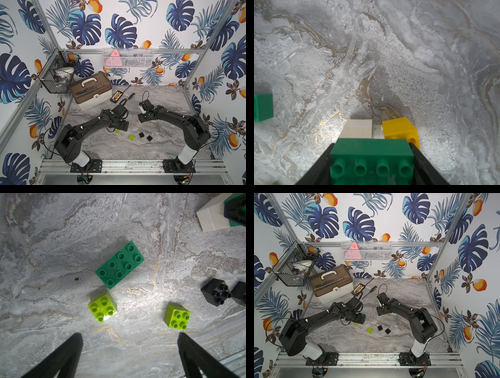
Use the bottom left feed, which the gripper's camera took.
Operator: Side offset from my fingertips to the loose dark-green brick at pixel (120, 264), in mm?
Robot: Approximately 13 mm left.
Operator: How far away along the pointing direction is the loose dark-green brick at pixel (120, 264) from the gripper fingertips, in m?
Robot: Around 0.069 m forward.
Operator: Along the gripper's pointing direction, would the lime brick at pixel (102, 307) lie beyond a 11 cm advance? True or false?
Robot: False.
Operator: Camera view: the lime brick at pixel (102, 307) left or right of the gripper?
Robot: Going by the photo, left.
